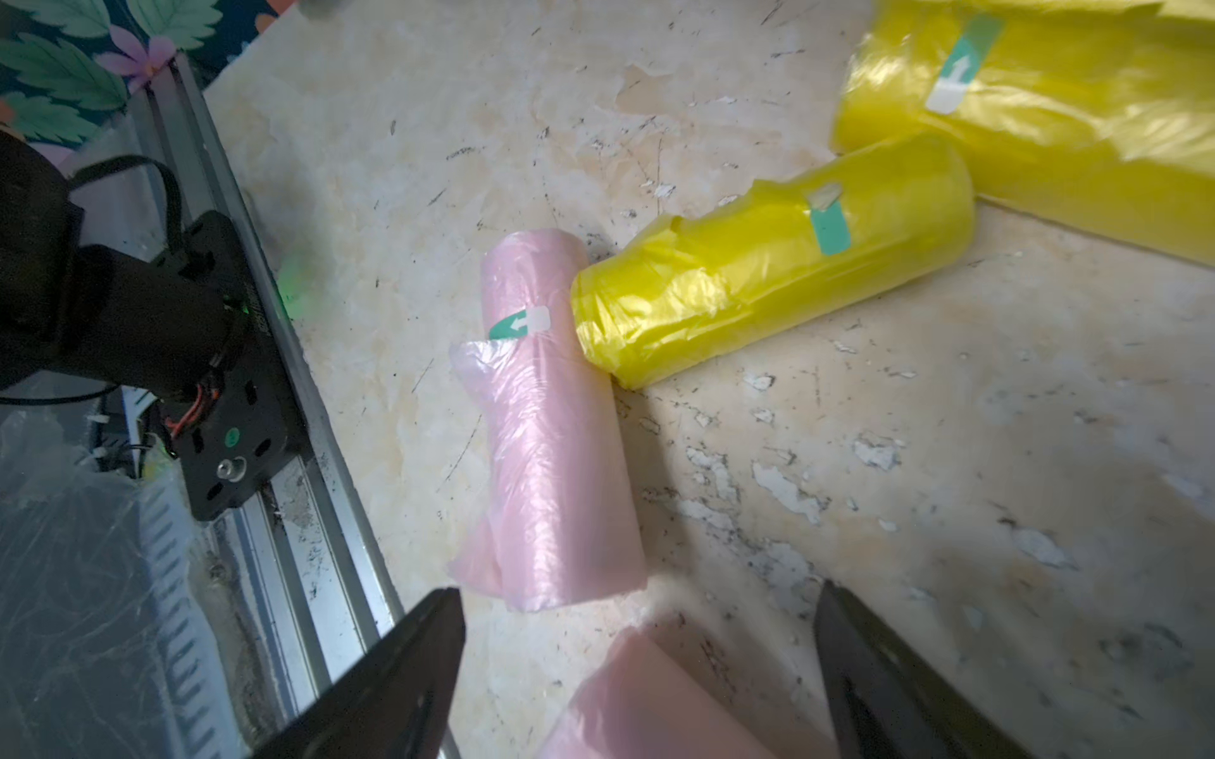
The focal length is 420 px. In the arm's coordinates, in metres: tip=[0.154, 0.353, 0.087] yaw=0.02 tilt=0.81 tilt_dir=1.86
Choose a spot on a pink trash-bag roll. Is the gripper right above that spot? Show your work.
Pink trash-bag roll: at (550, 551)
Where the gripper would land: (681, 571)
Offset right in the image ≈ -0.035 m
Offset up in the image ≈ 0.009 m
Image right, in the arm's axes = (cos(yaw), sin(yaw)) = (cos(0.02), sin(0.02)) = (1.000, 0.020)
Image up, in the arm's axes = (-sin(yaw), cos(yaw)) = (-0.020, 1.000)
Move = offset right · image right + offset up · image up = -0.035 · (1.000, 0.020) + 0.009 · (-0.020, 1.000) = (-0.035, 0.008) m
Target = tip + move = (0.154, 0.353) + (-0.035, 0.008) = (0.119, 0.361) m
Length of the move = √((-0.035)² + 0.008²) = 0.036 m
Lined up (within 0.02 m)? 0.036 ≥ 0.02, so no
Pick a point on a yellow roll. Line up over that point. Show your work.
Yellow roll: at (715, 280)
Where the gripper would land: (681, 571)
Offset right in the image ≈ 0.021 m
Offset up in the image ≈ 0.090 m
Image right, in the arm's axes = (cos(yaw), sin(yaw)) = (cos(0.02), sin(0.02)) = (1.000, 0.020)
Image up, in the arm's axes = (-sin(yaw), cos(yaw)) = (-0.020, 1.000)
Move = offset right · image right + offset up · image up = 0.021 · (1.000, 0.020) + 0.090 · (-0.020, 1.000) = (0.019, 0.090) m
Target = tip + move = (0.154, 0.353) + (0.019, 0.090) = (0.173, 0.443) m
Length of the move = √(0.019² + 0.090²) = 0.092 m
Lined up already (within 0.02 m)? 0.092 ≥ 0.02, so no
